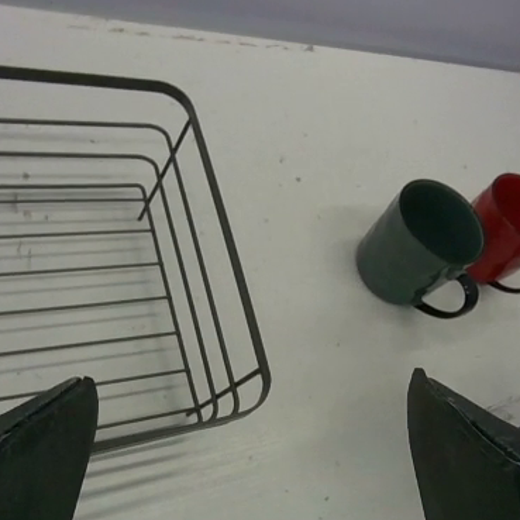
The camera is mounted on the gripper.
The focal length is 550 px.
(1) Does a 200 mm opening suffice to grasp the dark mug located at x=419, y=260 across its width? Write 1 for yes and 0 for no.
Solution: 1
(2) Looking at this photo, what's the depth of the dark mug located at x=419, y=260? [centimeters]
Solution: 47 cm or so.
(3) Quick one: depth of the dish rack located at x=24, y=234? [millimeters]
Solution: Around 421 mm.
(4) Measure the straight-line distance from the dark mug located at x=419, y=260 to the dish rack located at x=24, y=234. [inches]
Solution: Close to 13 in.
